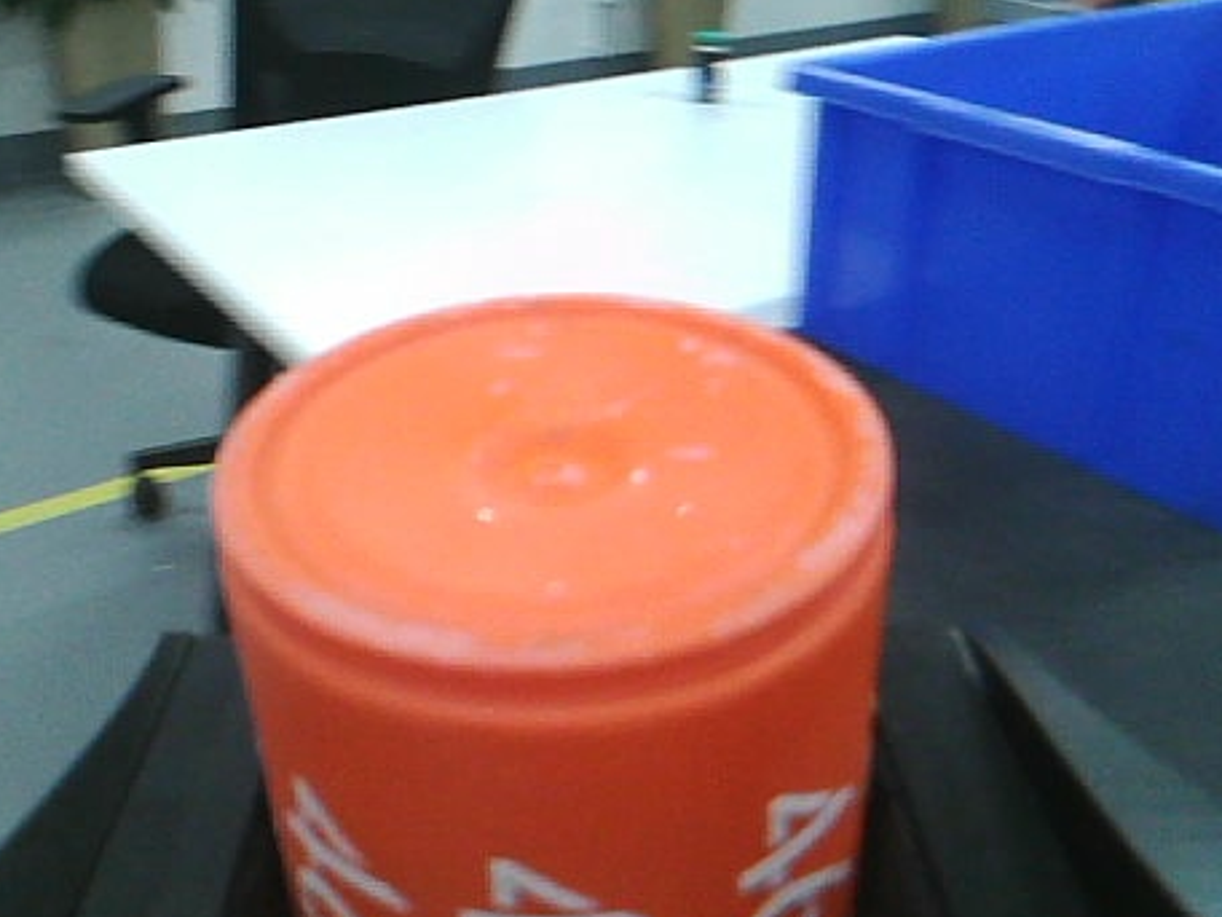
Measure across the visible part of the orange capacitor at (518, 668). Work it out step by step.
True size ≈ 3.9 cm
Edge pixels: (242, 668), (877, 668)
Size in the image = 877 - 242 = 635 px
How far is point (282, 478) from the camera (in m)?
0.084
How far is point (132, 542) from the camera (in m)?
2.250
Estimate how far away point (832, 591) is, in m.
0.077
